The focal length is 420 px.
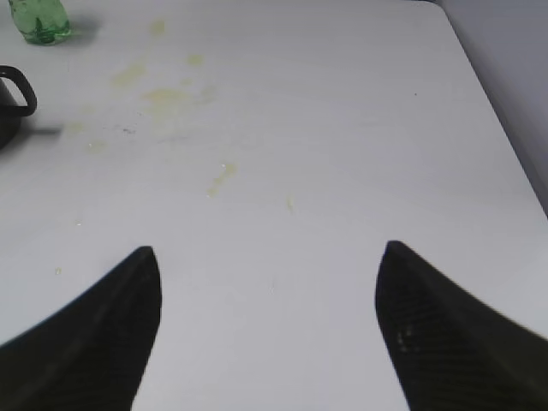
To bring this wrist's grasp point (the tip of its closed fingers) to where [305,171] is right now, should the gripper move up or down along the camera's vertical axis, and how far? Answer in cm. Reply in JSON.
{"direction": "up", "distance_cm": 4.3}

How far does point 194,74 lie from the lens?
499mm

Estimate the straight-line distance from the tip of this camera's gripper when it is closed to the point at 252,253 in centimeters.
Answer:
23.6

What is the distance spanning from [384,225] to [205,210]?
0.16 m

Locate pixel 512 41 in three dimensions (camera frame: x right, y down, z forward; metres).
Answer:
(0.271, -0.170, 0.486)

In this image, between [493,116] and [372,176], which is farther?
[493,116]

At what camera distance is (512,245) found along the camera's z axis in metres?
0.37

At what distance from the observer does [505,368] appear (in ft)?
0.21

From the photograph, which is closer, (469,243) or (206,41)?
(469,243)

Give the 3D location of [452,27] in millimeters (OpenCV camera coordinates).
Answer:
(240, -220, 574)

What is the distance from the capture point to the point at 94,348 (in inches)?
3.06

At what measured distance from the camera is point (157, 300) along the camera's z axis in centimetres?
11.6

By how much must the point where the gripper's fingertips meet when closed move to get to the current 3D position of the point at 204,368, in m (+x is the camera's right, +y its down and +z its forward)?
(-0.049, 0.100, 0.176)

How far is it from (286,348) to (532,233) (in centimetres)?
24.3

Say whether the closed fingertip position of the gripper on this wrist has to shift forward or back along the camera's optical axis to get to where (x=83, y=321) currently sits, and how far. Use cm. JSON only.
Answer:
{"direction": "back", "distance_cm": 4.1}

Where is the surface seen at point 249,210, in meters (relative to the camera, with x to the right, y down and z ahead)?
(-0.024, 0.018, 0.381)

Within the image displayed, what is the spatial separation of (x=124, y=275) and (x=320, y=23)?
0.55 m

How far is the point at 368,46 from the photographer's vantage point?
0.55 metres

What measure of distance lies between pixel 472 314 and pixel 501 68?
1.678 ft

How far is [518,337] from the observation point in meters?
0.07

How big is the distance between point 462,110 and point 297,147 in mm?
196

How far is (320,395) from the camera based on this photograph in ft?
0.95

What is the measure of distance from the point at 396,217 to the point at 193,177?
0.635ft

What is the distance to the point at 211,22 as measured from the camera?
572 mm

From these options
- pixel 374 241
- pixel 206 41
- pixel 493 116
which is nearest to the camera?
pixel 374 241

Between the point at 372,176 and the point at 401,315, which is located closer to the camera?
the point at 401,315

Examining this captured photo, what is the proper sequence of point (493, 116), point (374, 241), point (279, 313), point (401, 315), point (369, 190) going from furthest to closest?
1. point (493, 116)
2. point (369, 190)
3. point (374, 241)
4. point (279, 313)
5. point (401, 315)
